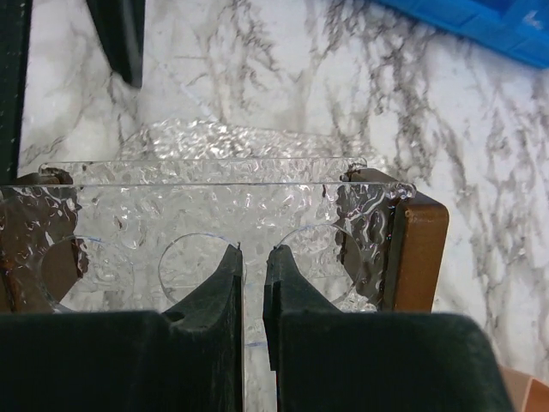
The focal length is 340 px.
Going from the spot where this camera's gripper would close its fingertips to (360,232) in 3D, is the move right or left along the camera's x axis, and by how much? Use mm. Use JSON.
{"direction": "right", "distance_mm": 42}

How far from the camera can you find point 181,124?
32.2 cm

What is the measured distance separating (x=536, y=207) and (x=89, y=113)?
21.38 inches

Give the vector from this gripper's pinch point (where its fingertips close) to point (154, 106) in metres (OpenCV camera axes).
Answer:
(-0.108, -0.113, 0.168)

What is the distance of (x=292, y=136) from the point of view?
0.354 metres

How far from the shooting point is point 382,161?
383 millimetres

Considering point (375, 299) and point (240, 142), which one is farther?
point (240, 142)

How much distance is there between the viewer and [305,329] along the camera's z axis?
33 millimetres

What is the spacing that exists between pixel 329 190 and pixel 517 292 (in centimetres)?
41.5

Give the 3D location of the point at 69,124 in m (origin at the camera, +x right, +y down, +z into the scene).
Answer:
(-0.182, -0.074, 0.294)

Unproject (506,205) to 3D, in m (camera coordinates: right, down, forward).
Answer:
(0.297, -0.003, 0.431)

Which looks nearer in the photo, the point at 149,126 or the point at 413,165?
the point at 149,126

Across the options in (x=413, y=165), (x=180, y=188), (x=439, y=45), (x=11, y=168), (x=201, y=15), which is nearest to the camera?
(x=180, y=188)

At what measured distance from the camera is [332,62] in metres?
0.381

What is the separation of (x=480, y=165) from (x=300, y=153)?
0.807ft

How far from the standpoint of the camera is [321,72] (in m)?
0.375

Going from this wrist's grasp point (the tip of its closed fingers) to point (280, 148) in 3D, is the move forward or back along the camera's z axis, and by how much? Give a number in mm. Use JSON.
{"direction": "forward", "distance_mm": 199}

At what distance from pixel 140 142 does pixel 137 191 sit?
20.2 cm

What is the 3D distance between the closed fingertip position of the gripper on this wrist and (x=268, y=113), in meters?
0.231

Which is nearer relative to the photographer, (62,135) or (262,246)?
(262,246)

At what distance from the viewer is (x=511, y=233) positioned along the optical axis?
0.428 meters

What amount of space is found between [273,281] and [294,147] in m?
0.270

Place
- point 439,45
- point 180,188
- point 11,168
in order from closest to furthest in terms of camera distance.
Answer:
point 180,188 → point 11,168 → point 439,45

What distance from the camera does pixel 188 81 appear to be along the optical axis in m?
0.329

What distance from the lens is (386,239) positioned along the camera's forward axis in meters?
0.142

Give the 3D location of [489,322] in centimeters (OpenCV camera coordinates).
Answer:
(25.5, 13.7, 40.0)

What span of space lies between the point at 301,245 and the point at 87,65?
284 millimetres
